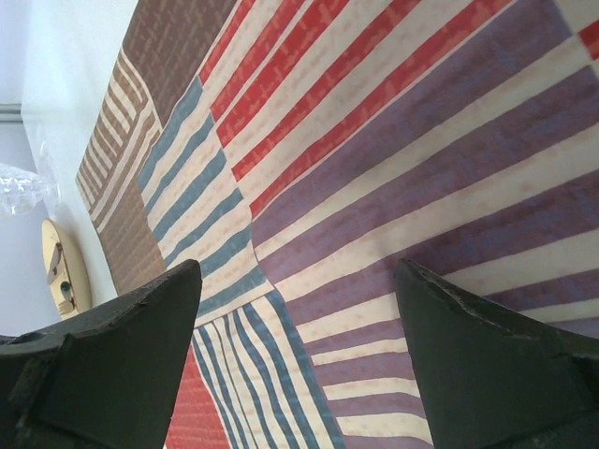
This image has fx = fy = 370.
1. From where this photo was taken, how far away is the spot at pixel [411, 148]?
5.3 inches.
2. Where along the depth axis is the spot at pixel [553, 308], counting from the camera?
4.4 inches.
3. Looking at this photo, what's the depth of the spot at pixel [32, 74]?
22.7 inches.
4. Is the spot at pixel [532, 262] more remote from the camera than the spot at pixel [258, 98]? Answer yes or no.
No.
5. What's the depth of the spot at pixel [529, 179] in this frame?
4.3 inches.
